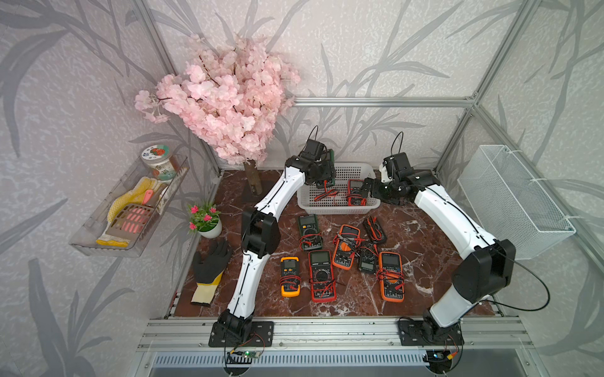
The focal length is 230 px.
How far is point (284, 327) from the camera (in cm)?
77.1
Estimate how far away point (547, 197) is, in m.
0.649
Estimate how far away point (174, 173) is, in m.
0.753
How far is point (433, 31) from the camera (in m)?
0.794
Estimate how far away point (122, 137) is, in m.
0.676
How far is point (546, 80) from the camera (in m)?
0.694
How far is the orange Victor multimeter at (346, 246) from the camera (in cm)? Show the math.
Endpoints: (340, 267), (351, 224)
Actual span ≈ 17.7 cm
Apparent span = √((351 − 340)² + (267 − 224)²) = 44 px
Distance = focal length × actual span / apparent span = 230 × 17.7 / 44 = 92.5 cm
